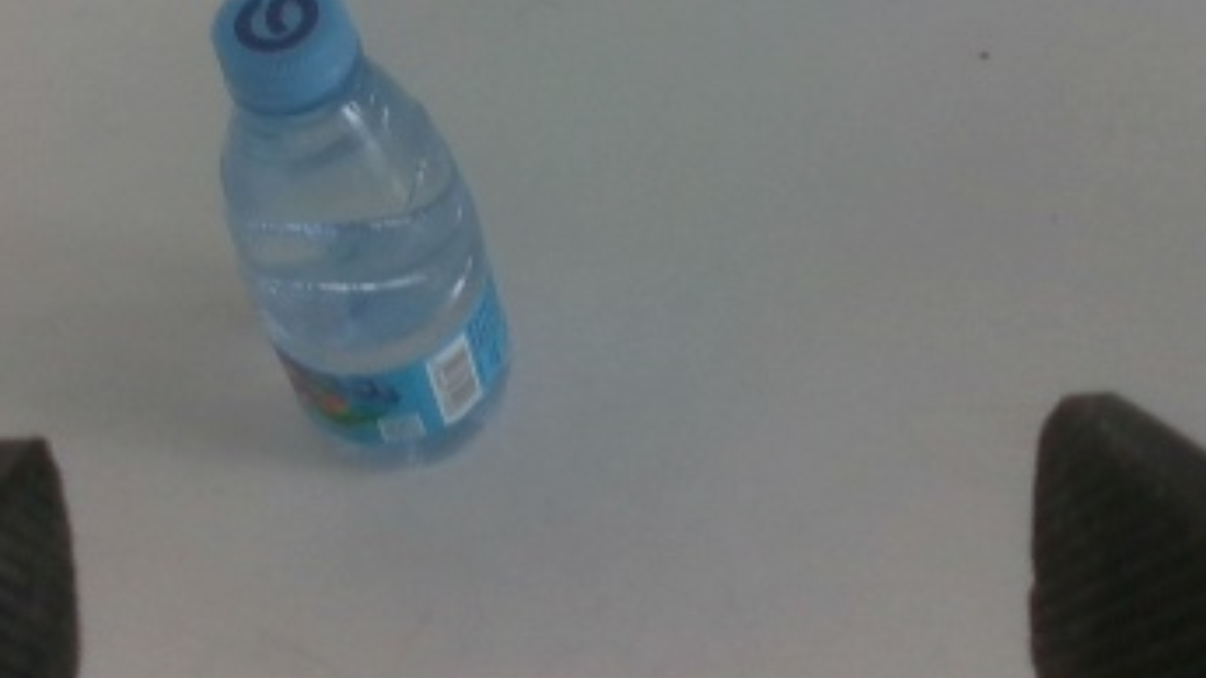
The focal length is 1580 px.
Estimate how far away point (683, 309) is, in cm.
48.1
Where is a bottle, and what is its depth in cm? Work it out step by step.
Position in the image: (351, 211)
Endpoints: (240, 261), (458, 174)
Span in pixels = √((458 - 240)² + (261 - 174)²) = 235 px
Physical span ≈ 5.8 cm
Distance = focal length · physical span / span in pixels = 1580 · 5.8 / 235 = 39.0 cm
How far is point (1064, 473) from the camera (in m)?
0.11
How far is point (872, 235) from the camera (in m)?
0.49
